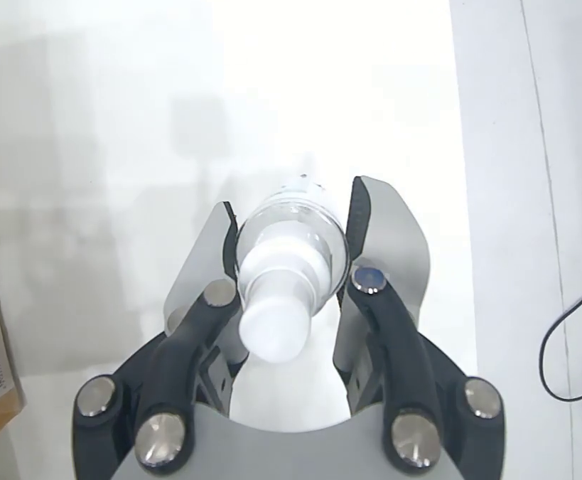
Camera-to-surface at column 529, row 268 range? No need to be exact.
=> Maybe 84 centimeters.
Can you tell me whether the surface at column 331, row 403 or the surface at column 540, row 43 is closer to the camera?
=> The surface at column 331, row 403, I think.
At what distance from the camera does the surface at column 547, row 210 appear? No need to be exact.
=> The depth is 82 centimeters.
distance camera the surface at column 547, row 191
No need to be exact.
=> It's 81 centimeters away.
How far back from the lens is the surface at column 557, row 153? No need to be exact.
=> It's roughly 80 centimeters from the lens.
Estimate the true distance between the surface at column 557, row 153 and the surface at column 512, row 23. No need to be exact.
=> My estimate is 35 centimeters.
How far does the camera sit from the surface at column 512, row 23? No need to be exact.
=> Estimated at 76 centimeters.
